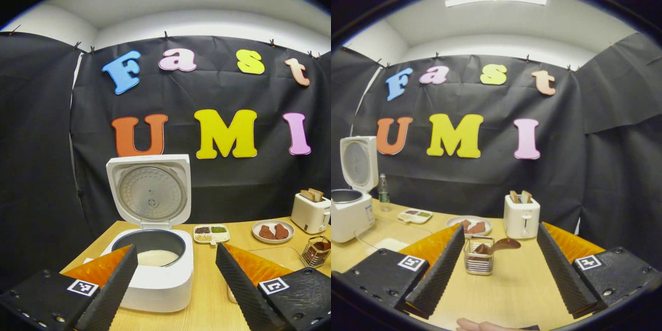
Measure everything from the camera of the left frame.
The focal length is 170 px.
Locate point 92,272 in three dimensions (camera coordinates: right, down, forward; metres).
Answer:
(-0.053, 0.081, 0.084)

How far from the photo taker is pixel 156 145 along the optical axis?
856mm

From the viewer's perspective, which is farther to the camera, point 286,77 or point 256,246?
point 286,77

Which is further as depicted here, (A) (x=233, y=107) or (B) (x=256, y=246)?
(A) (x=233, y=107)

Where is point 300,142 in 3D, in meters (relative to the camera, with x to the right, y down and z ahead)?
(0.754, -0.162, 0.713)

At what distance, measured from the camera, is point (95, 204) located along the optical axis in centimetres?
90.8

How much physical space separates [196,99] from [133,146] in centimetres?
43.8

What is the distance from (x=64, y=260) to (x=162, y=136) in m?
0.993

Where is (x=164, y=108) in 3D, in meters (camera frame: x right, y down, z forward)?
(-0.009, -0.342, 0.844)

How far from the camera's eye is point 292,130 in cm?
72.5

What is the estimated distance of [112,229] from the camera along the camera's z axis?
760mm

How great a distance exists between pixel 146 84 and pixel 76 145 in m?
0.557

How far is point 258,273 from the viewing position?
0.239ft

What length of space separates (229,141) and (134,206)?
608mm

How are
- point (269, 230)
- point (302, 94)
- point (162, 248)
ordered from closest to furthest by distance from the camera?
1. point (162, 248)
2. point (269, 230)
3. point (302, 94)

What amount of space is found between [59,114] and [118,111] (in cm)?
34.6

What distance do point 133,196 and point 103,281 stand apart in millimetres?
402

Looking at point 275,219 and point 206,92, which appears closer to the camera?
point 275,219

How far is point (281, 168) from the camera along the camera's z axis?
2.480ft

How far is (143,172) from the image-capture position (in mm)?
443

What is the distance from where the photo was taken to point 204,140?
0.833 metres

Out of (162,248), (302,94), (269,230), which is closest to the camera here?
(162,248)

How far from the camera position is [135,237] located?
1.440 feet
